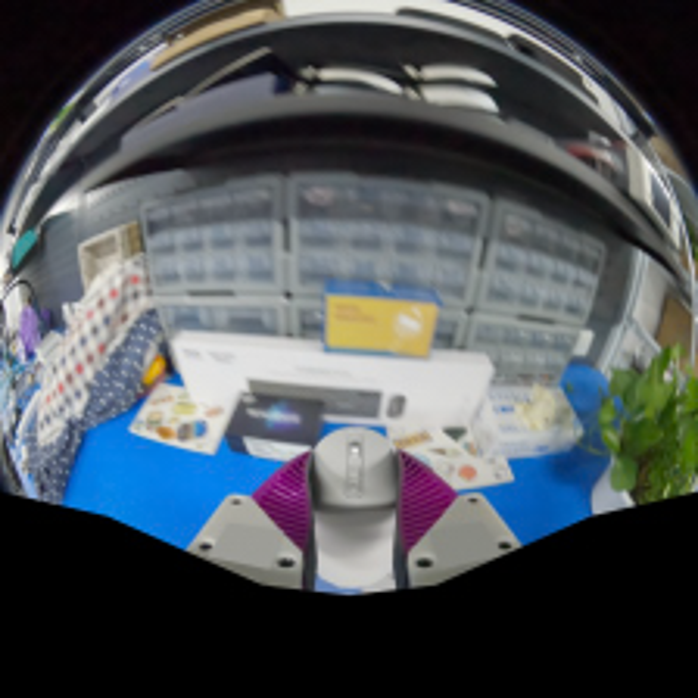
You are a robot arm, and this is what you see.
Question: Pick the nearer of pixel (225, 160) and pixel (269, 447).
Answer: pixel (269, 447)

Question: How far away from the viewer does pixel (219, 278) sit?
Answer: 40.3 centimeters

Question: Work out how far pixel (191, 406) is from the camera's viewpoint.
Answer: 45.7 centimeters

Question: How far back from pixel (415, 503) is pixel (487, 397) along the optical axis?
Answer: 32.6 centimeters

